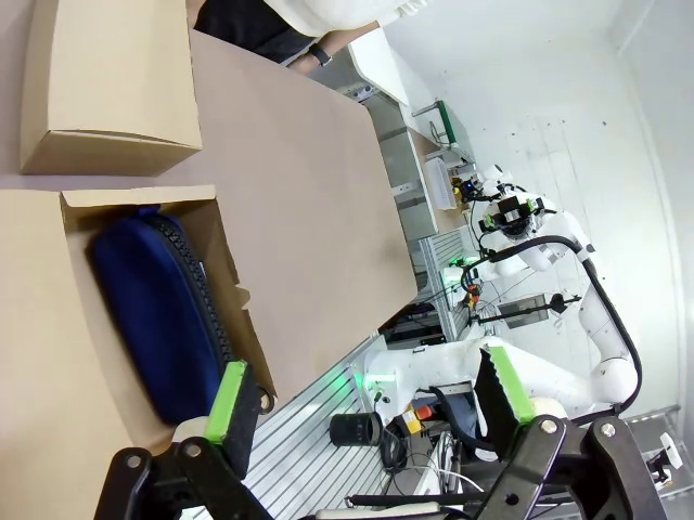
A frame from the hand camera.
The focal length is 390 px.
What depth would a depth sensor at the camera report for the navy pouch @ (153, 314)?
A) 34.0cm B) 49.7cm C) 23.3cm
A
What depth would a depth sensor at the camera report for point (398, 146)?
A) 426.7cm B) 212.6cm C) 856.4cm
B
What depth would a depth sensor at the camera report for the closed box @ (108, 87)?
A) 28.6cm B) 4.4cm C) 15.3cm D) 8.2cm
A
